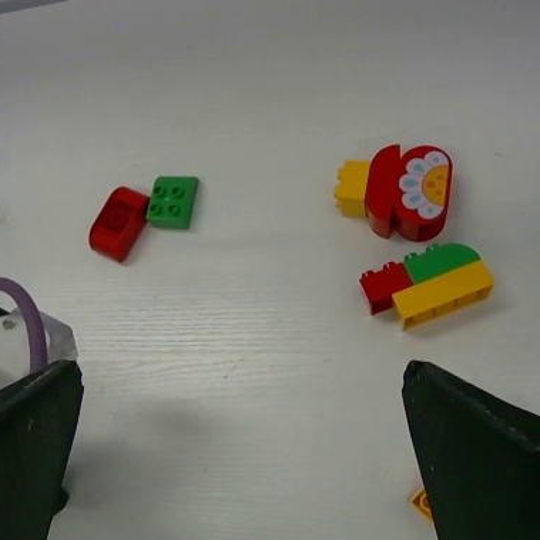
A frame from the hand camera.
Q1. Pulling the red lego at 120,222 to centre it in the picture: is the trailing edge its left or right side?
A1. left

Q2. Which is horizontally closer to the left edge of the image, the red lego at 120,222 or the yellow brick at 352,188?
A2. the red lego

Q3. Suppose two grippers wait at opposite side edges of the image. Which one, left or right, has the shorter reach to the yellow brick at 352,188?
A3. right

